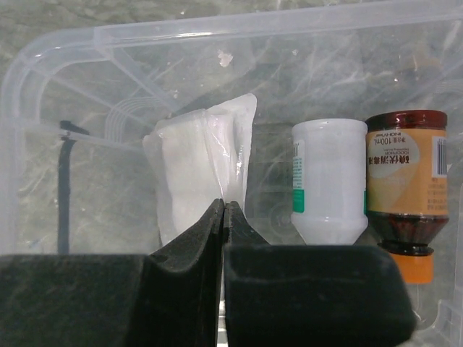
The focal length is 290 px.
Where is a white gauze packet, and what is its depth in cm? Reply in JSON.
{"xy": [198, 150], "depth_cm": 15.6}
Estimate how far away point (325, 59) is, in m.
0.210
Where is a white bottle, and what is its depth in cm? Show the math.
Pixel: (328, 216)
Opposite edges: (293, 181), (365, 181)
Span in pixels = 365 - 293 = 72 px
Physical span: about 4.2 cm
Depth = focal length * physical span / span in pixels = 290 * 4.2 / 72 = 16.9 cm
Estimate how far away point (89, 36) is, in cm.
10.2
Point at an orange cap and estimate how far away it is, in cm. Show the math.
Pixel: (417, 269)
Opposite edges: (410, 283), (411, 256)
Span in pixels = sqrt((411 - 410)^2 + (283 - 256)^2) = 27 px
Physical span: about 1.6 cm
Depth = focal length * physical span / span in pixels = 290 * 1.6 / 27 = 17.2 cm
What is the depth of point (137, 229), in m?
0.223
